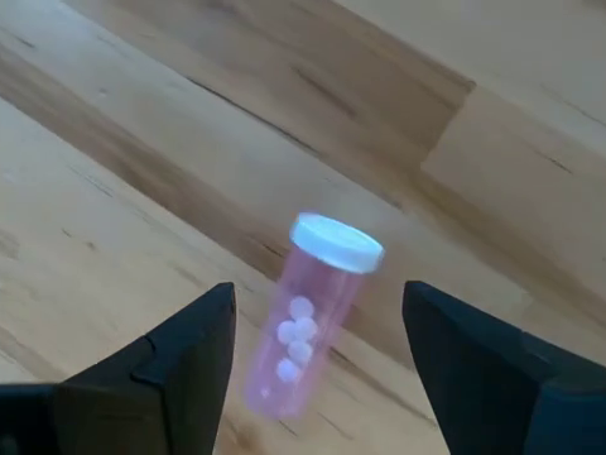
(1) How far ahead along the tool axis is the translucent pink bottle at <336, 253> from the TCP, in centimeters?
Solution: 2.5 cm forward.
